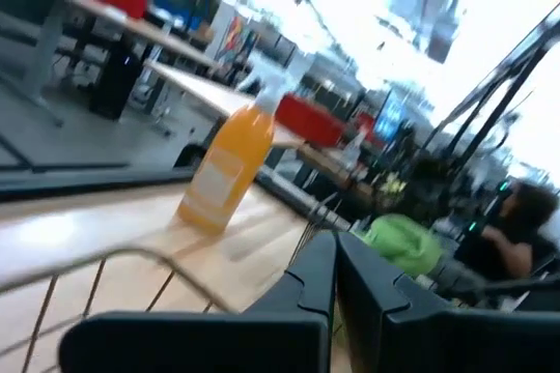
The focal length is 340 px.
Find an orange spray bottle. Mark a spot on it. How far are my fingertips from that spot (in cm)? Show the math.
Where the fingertips would meet: at (338, 249), depth ~ 11.0 cm
Orange spray bottle: at (232, 162), depth ~ 47.1 cm
Forward = object depth - fingertip depth = 47.1 - 11.0 = 36.1 cm
Right of the fingertips ~ -11.5 cm
Down from the fingertips ~ -5.9 cm
Straight-line distance = sqrt(forward**2 + right**2 + down**2) = sqrt(36.1**2 + (-11.5)**2 + (-5.9)**2) = 38.3 cm
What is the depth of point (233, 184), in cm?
48.0
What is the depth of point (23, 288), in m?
0.27
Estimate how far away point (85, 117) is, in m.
2.98
